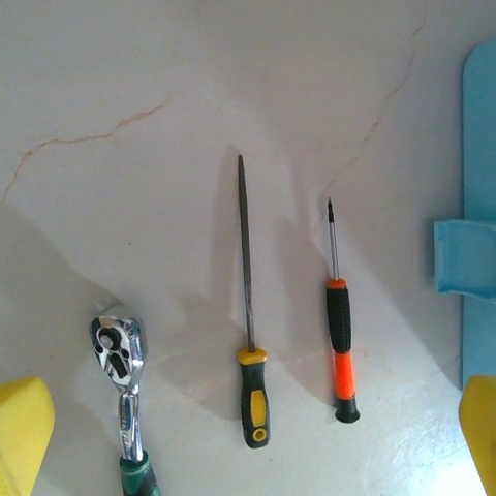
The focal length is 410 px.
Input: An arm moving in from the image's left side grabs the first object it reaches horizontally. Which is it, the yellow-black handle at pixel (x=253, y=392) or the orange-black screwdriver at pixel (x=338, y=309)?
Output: the yellow-black handle
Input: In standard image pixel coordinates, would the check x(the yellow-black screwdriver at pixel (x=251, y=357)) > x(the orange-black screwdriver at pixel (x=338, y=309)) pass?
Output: no
